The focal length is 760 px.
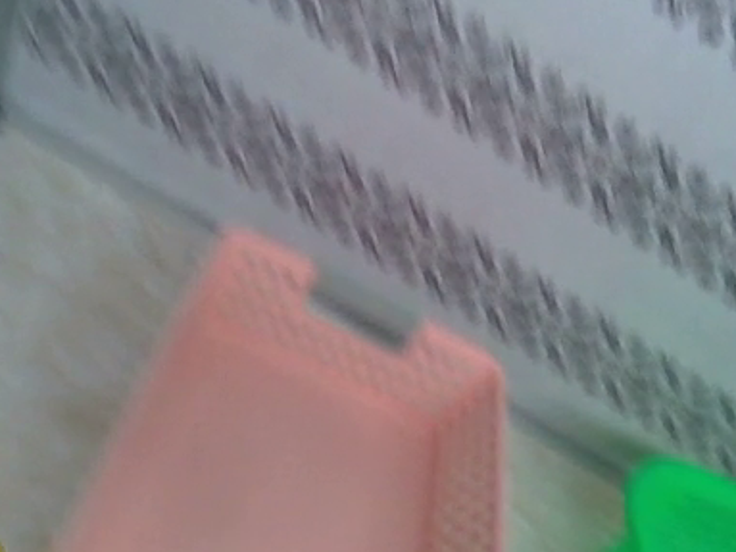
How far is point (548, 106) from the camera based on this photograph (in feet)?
1.666

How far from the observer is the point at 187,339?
1.525ft

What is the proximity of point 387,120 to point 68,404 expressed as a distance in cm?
28.3

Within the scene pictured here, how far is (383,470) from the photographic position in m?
0.490

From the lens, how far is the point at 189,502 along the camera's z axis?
0.416 metres

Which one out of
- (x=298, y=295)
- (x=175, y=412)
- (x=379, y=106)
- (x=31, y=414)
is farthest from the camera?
(x=379, y=106)

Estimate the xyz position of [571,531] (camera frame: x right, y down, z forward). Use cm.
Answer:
(14.9, 18.7, 54.2)

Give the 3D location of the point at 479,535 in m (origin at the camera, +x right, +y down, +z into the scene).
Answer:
(0.064, 0.148, 0.425)

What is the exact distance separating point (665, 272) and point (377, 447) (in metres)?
0.247

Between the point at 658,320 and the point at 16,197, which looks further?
the point at 658,320

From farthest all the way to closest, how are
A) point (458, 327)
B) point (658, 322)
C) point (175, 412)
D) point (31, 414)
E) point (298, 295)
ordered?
point (458, 327)
point (658, 322)
point (298, 295)
point (175, 412)
point (31, 414)

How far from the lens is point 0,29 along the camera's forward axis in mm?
561

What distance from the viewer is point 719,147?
494 mm

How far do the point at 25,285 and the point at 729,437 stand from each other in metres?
0.550

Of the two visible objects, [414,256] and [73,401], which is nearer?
[73,401]

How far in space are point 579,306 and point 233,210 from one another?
11.22 inches

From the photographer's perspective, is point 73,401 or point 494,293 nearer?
point 73,401

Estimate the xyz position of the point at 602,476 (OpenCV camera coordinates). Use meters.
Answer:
(0.190, 0.162, 0.603)

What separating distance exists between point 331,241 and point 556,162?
0.613 feet

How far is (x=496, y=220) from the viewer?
564mm

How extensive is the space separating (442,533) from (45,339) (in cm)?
26.8

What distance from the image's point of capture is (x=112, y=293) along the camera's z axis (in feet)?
1.637

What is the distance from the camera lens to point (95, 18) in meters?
0.554
